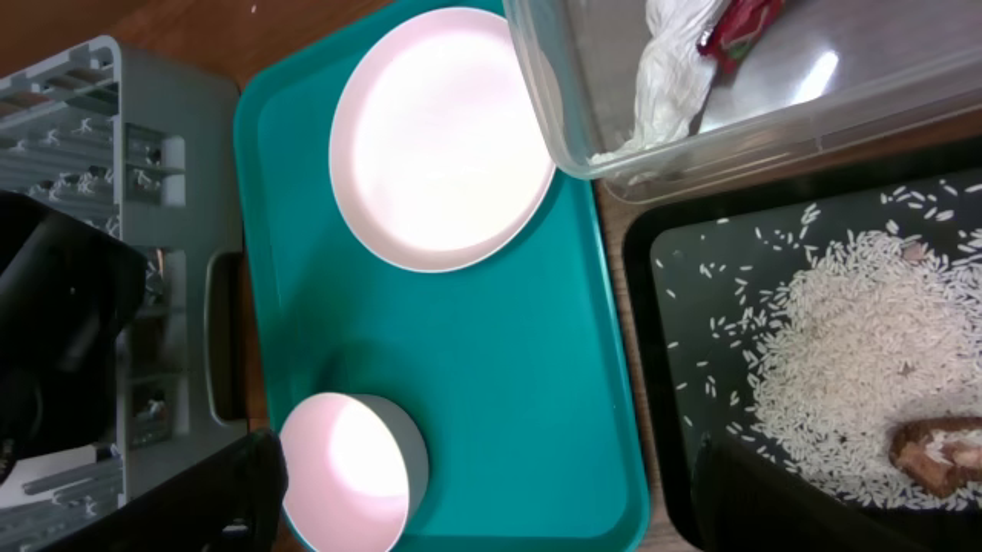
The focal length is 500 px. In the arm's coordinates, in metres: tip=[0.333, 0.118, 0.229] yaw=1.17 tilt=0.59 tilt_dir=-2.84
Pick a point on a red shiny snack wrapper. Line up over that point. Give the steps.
Red shiny snack wrapper: at (741, 39)
Spot straight below the gripper: (638, 335)
Error right in the picture ≈ 0.057 m
Error up in the picture ≈ 0.163 m
Picture right, in the arm's axes = (cos(yaw), sin(yaw)) = (cos(1.17), sin(1.17)) = (0.390, 0.921)
Picture up, in the arm's axes = (-sin(yaw), cos(yaw)) = (-0.921, 0.390)
Move = error right × picture right + error up × picture up = 0.057 × (0.390, 0.921) + 0.163 × (-0.921, 0.390) = (-0.128, 0.116) m
New position = tip + move = (0.333, 0.118) + (-0.128, 0.116) = (0.205, 0.234) m
Distance to move = √((-0.128)² + 0.116²) = 0.173 m
Lined up already (within 0.02 m)? 0.173 ≥ 0.02, so no
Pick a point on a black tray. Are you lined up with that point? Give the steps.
Black tray: at (942, 529)
Spot straight below the gripper: (638, 335)
Error right in the picture ≈ 0.145 m
Error up in the picture ≈ -0.089 m
Picture right, in the arm's axes = (cos(yaw), sin(yaw)) = (cos(1.17), sin(1.17)) = (0.390, 0.921)
Picture up, in the arm's axes = (-sin(yaw), cos(yaw)) = (-0.921, 0.390)
Move = error right × picture right + error up × picture up = 0.145 × (0.390, 0.921) + (-0.089) × (-0.921, 0.390) = (0.139, 0.099) m
New position = tip + move = (0.333, 0.118) + (0.139, 0.099) = (0.472, 0.217) m
Distance to move = √(0.139² + 0.099²) = 0.171 m
Lined up (within 0.02 m)? 0.171 ≥ 0.02, so no
